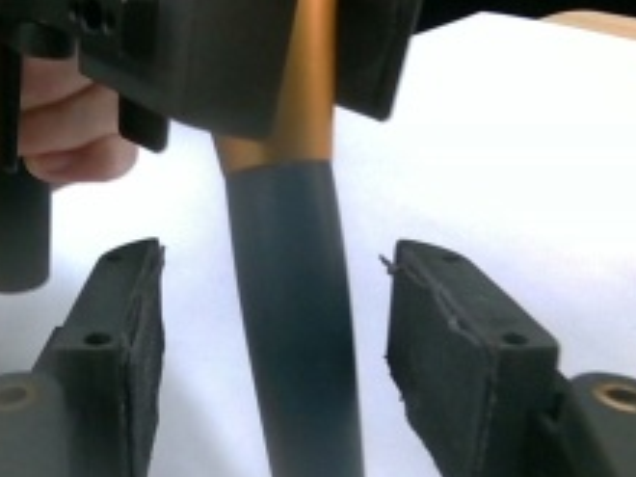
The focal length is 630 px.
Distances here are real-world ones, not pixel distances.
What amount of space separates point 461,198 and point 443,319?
0.846 feet

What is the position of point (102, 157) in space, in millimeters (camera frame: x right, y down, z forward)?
(-64, -24, 179)

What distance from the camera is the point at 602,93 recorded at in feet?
1.38

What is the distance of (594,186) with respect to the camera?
1.083 feet

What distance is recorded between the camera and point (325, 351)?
0.351 ft

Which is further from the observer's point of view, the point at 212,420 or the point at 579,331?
the point at 579,331

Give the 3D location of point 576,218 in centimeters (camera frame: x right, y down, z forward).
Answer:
(11.6, -0.9, 30.8)

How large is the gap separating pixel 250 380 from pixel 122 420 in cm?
17.0

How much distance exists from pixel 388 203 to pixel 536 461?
26.8 centimetres

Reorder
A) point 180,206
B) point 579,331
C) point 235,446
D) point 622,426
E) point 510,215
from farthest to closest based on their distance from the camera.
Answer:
point 180,206 > point 510,215 > point 579,331 > point 235,446 > point 622,426

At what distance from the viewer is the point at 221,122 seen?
87 millimetres

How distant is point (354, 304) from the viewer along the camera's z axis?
0.27 metres

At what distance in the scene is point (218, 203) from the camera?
1.197 ft

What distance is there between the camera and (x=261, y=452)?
0.21 metres

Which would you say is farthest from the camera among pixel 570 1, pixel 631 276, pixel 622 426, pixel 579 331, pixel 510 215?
pixel 570 1

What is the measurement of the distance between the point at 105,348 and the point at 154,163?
0.37m

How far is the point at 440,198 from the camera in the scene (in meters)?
0.34

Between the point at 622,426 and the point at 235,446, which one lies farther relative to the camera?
the point at 235,446

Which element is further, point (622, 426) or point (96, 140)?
point (96, 140)

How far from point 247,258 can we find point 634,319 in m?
0.19

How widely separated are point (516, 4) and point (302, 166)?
3.555 ft

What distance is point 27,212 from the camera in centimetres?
18.4

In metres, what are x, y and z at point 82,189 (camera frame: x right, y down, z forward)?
(-0.159, -0.033, 0.405)
